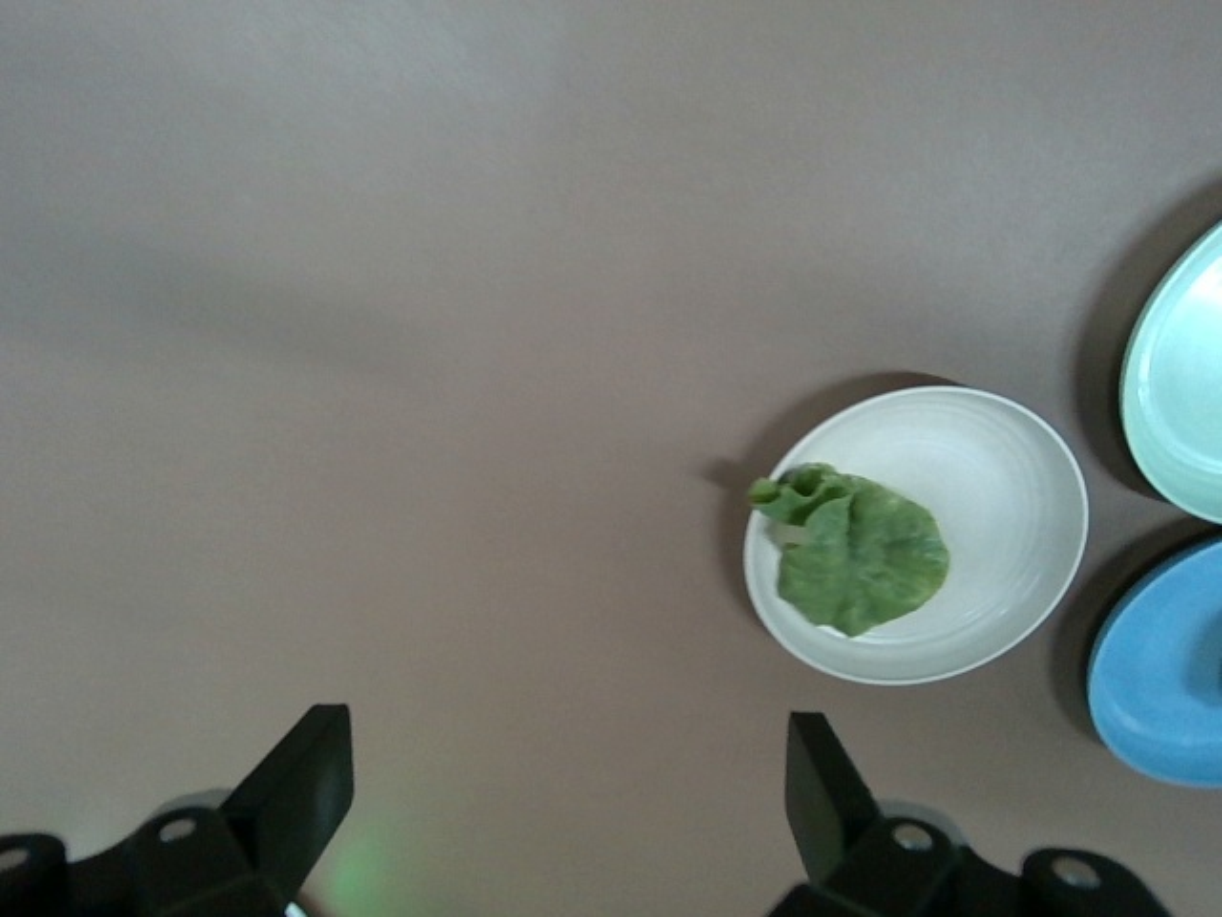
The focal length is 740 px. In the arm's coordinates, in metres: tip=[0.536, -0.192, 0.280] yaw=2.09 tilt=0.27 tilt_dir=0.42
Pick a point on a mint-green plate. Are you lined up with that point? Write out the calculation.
Mint-green plate: pixel (1173, 362)
Going straight down, the gripper lands at: (611, 401)
Offset right in the picture ≈ 0.311 m
Offset up in the picture ≈ 0.022 m
Picture right, in the arm's axes = (cos(yaw), sin(yaw)) = (cos(2.09), sin(2.09)) = (-0.496, 0.868)
Picture up, in the arm's axes = (-sin(yaw), cos(yaw)) = (-0.868, -0.496)
Move = offset right · picture right + offset up · picture up = 0.311 · (-0.496, 0.868) + 0.022 · (-0.868, -0.496) = (-0.173, 0.259) m
New position = tip + move = (0.536, -0.192) + (-0.173, 0.259) = (0.363, 0.067) m
Length of the move = √((-0.173)² + 0.259²) = 0.311 m
Lined up (within 0.02 m)? 0.311 ≥ 0.02, so no
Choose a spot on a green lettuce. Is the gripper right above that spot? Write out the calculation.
Green lettuce: pixel (863, 553)
Going straight down, the gripper lands at: (611, 401)
Offset right in the picture ≈ 0.153 m
Offset up in the picture ≈ -0.095 m
Picture right, in the arm's axes = (cos(yaw), sin(yaw)) = (cos(2.09), sin(2.09)) = (-0.496, 0.868)
Picture up, in the arm's axes = (-sin(yaw), cos(yaw)) = (-0.868, -0.496)
Move = offset right · picture right + offset up · picture up = 0.153 · (-0.496, 0.868) + (-0.095) · (-0.868, -0.496) = (0.007, 0.180) m
New position = tip + move = (0.536, -0.192) + (0.007, 0.180) = (0.543, -0.012) m
Length of the move = √(0.007² + 0.180²) = 0.180 m
Lined up (within 0.02 m)? 0.180 ≥ 0.02, so no
